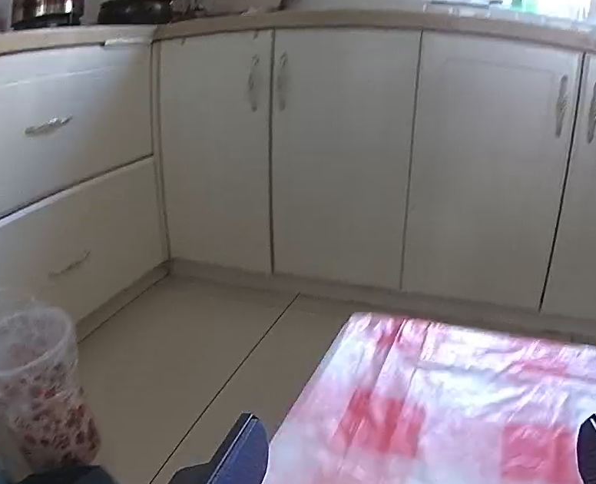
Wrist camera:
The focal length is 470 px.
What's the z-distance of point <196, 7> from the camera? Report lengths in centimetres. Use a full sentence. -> Measured from the camera, point <196, 7> is 157.5 cm away.
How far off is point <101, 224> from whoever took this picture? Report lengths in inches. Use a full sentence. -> Point <101, 224> sits 46.7 in from the camera.
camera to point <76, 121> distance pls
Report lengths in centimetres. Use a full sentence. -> The camera sees point <76, 121> at a depth of 104.7 cm.
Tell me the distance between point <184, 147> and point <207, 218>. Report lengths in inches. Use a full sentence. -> Point <207, 218> lies at a distance from point <184, 147> of about 8.6 in.
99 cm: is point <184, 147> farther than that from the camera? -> Yes.
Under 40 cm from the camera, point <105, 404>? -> No.
